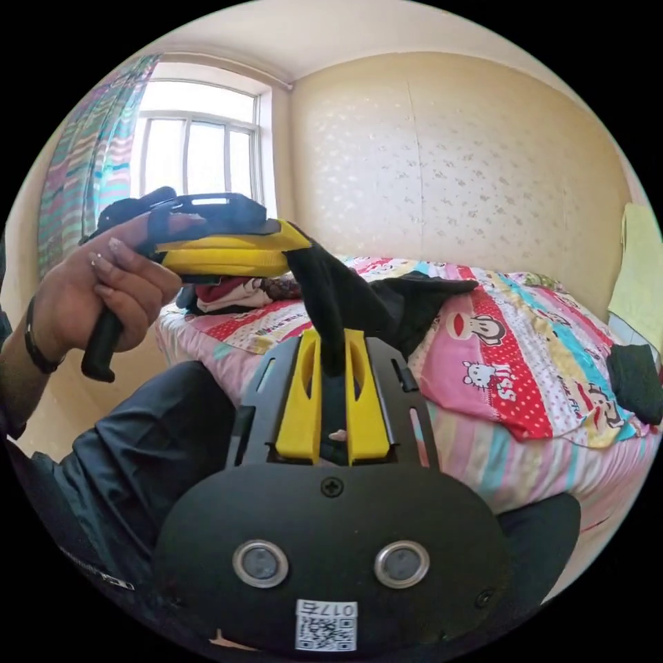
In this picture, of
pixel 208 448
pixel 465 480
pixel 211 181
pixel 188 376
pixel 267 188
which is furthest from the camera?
pixel 267 188

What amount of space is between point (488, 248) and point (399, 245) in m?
0.92

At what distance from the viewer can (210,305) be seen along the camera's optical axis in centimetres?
70.6

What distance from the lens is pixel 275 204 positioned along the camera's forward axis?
1929 mm

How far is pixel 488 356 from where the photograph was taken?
1.222ft

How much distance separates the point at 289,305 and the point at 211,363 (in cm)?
36.2

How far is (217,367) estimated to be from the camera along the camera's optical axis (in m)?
0.45

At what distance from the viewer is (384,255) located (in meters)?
1.97

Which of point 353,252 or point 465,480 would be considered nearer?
point 465,480

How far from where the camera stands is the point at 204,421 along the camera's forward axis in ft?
1.14

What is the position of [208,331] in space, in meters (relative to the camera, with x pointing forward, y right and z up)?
(0.566, -0.403, 0.024)

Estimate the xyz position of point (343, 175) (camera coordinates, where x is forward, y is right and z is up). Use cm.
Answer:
(172.3, 14.4, 182.8)

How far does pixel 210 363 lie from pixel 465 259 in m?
2.12

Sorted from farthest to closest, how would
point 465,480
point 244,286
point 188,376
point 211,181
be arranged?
1. point 211,181
2. point 244,286
3. point 188,376
4. point 465,480

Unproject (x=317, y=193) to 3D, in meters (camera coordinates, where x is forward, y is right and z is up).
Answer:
(1.961, -0.164, 1.763)

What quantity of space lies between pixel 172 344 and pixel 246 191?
7.027ft

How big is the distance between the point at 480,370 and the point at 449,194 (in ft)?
6.30

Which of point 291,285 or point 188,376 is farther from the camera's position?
point 291,285

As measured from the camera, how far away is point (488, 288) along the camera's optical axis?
920mm

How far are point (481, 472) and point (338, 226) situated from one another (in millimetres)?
2421

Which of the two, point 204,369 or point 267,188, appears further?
point 267,188

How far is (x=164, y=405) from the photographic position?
0.29m

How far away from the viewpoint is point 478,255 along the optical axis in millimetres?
1433
